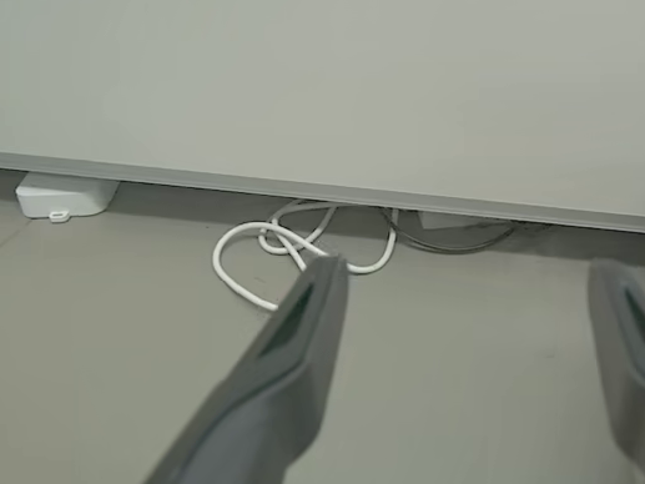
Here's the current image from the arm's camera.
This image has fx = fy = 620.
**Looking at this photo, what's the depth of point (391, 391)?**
Approximately 0.544 metres

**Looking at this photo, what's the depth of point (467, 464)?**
Approximately 0.476 metres

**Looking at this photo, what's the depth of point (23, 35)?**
Approximately 0.667 metres

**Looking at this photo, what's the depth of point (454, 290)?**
Approximately 0.638 metres

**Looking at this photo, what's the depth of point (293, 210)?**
Approximately 0.764 metres

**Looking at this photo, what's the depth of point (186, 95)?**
Approximately 0.652 metres

